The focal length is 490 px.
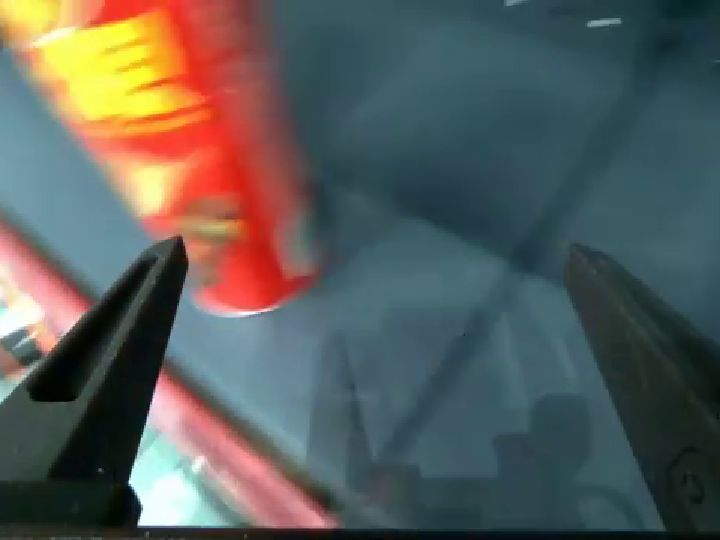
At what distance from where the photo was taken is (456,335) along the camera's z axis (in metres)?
0.22

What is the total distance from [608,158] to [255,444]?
235mm

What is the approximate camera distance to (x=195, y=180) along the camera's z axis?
0.15 m

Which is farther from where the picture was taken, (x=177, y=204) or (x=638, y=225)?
(x=638, y=225)

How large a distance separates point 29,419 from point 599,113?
314 mm

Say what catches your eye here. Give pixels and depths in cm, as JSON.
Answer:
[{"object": "can", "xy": [189, 150], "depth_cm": 14.3}]

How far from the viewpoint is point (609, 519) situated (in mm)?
176

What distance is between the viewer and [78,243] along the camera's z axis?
273 mm

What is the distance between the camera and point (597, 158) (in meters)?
0.27

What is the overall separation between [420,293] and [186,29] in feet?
0.50

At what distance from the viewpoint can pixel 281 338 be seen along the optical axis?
22.4cm

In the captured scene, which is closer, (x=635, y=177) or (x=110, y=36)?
(x=110, y=36)

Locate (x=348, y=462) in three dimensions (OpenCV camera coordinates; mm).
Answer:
(-5, 75, 191)

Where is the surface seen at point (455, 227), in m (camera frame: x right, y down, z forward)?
(0.048, -0.022, 0.254)

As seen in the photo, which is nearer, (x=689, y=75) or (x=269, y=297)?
(x=269, y=297)

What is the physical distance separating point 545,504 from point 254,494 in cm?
11.3

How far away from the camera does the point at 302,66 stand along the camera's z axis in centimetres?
34.6

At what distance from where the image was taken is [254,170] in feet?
0.53
